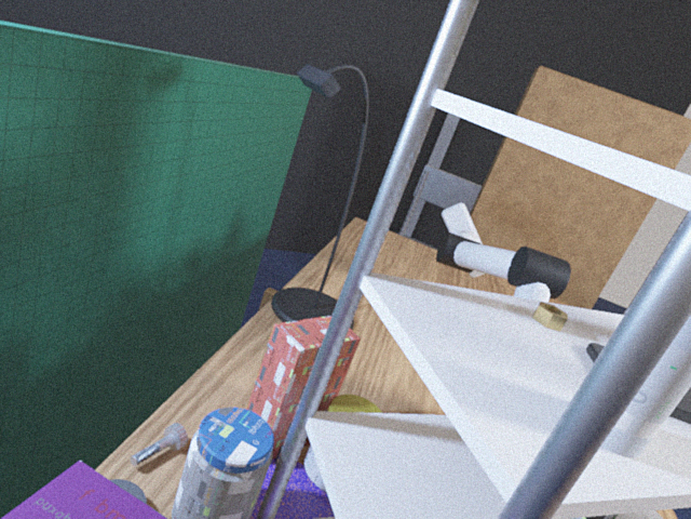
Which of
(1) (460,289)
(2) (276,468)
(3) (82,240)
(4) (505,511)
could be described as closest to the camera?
(4) (505,511)

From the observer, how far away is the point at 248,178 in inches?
55.30

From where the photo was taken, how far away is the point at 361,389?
80.0 cm

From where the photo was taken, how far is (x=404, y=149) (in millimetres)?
359

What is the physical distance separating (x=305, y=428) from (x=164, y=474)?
0.646 ft

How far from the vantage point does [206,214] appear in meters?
1.23

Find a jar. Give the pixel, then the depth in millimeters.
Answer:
[225,466], 434 millimeters

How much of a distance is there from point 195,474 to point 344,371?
0.22 metres

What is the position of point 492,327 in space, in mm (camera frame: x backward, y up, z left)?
(-389, -54, -117)

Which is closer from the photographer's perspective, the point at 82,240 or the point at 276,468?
the point at 276,468

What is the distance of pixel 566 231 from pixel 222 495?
5.066 ft

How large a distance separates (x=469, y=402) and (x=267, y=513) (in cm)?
31.5

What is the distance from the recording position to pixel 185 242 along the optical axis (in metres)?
1.18

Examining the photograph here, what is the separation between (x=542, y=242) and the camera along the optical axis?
1709 mm

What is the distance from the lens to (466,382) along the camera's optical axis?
0.976 feet

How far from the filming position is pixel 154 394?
1.38m

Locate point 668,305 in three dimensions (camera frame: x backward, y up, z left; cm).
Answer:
(-17.2, -1.6, -11.4)

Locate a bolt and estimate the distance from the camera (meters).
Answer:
[170, 439], 0.557 meters

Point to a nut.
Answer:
[550,316]

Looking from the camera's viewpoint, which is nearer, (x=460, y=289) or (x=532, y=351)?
(x=532, y=351)
